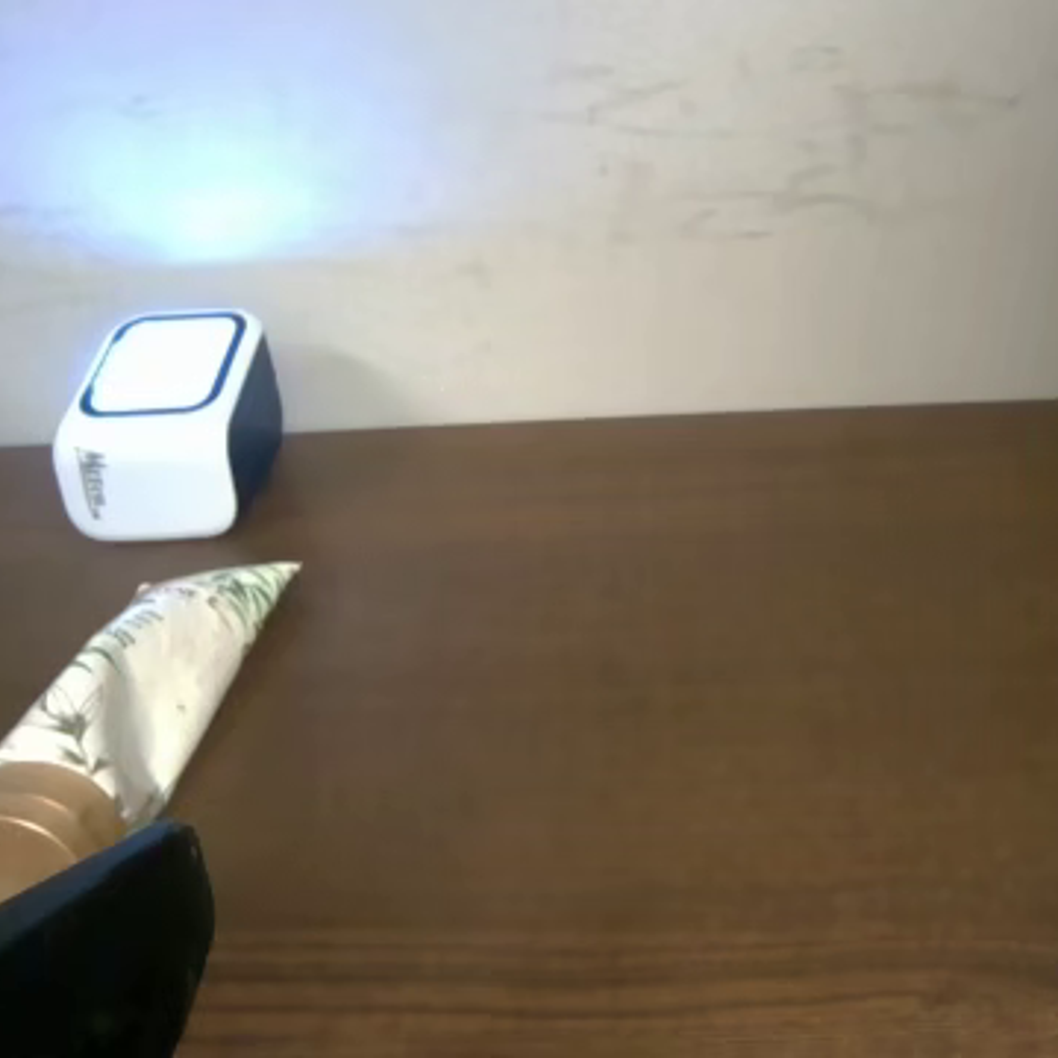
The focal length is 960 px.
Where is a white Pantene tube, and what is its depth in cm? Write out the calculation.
Location: (80, 774)
Endpoints: (50, 688), (170, 792)
Span in pixels = √((170 − 50)² + (792 − 688)²) = 159 px
True span ≈ 5.3 cm
Distance = focal length × true span ÷ span in pixels = 960 × 5.3 ÷ 159 = 32.0 cm
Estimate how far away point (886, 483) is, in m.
0.543
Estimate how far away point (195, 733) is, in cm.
36.0
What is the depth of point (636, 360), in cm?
61.8
